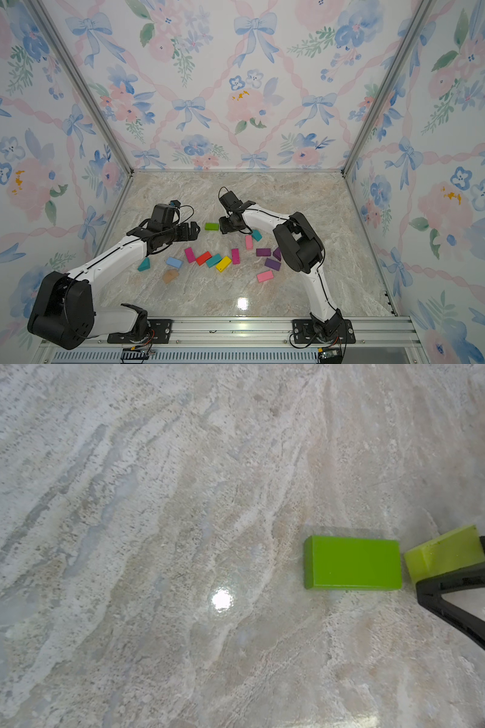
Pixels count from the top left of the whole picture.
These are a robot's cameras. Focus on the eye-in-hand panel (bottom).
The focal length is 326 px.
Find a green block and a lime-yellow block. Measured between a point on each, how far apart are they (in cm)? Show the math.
Green block: at (352, 561), depth: about 19.7 cm
Lime-yellow block: at (444, 554), depth: about 21.1 cm
Difference across the image: about 6.3 cm
Depth difference = 21.1 - 19.7 = 1.4 cm
Total distance = sqrt(difference across the image^2 + depth difference^2) = sqrt(6.3^2 + 1.4^2) = 6.5 cm
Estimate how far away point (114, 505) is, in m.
0.180
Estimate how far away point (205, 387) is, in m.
0.206
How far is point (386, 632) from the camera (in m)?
0.212
